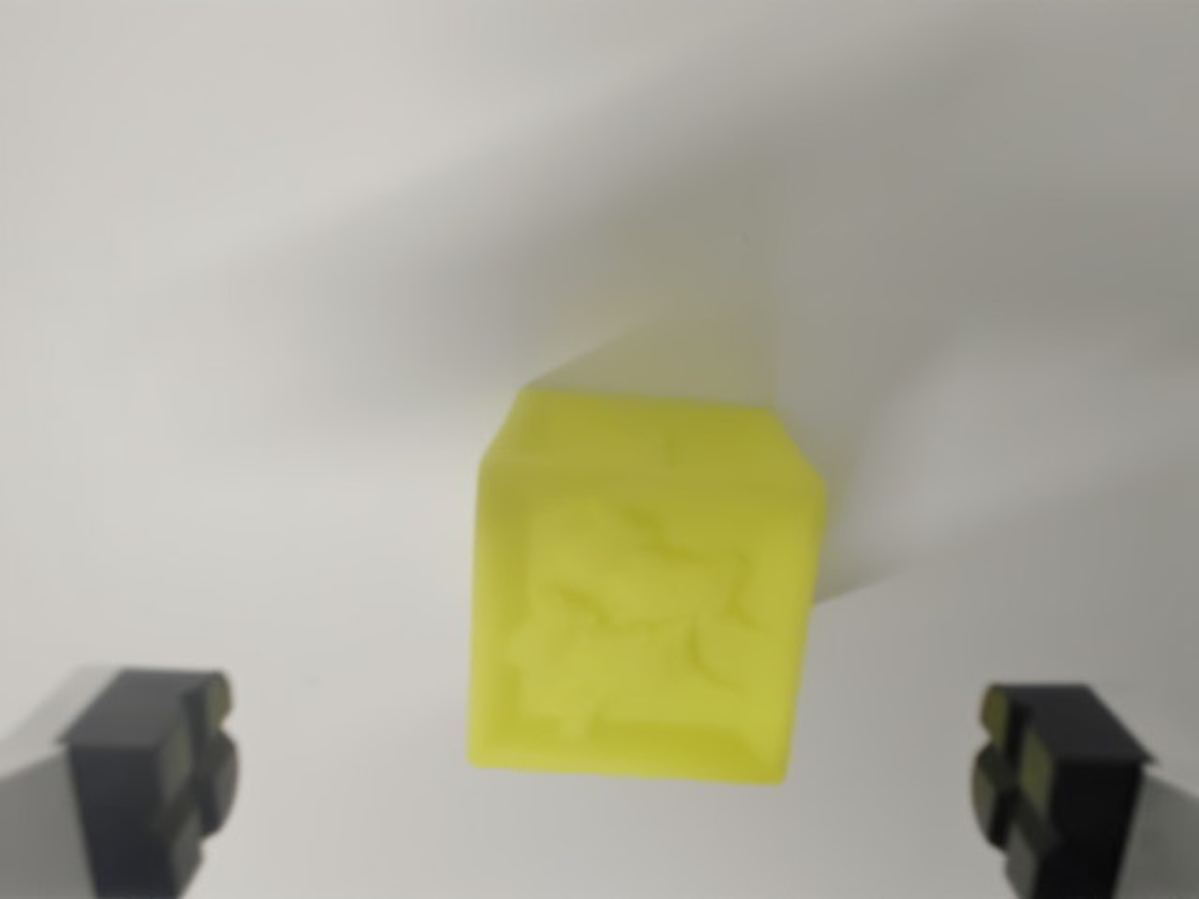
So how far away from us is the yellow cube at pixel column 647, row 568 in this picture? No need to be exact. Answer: 6 inches
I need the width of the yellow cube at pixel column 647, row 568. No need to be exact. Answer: 2 inches
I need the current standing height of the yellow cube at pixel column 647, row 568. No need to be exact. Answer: 2 inches
